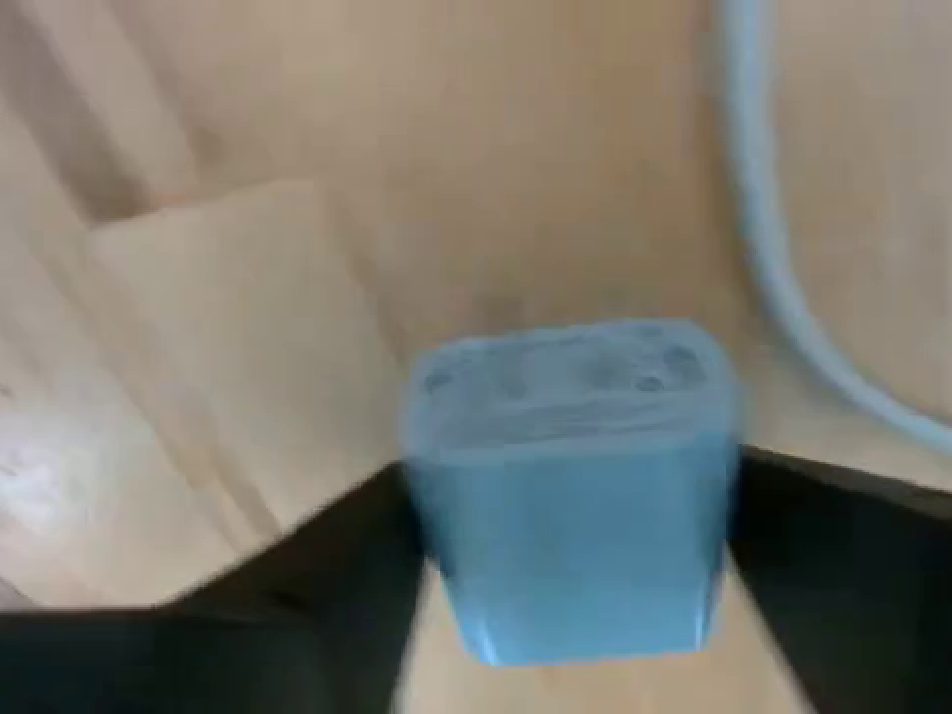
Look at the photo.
How much jaw opening does the charger block @ 572,476 require?
Just about 0.043 metres.
How far back from the lens is the charger block @ 572,476?
It's about 0.082 metres away.
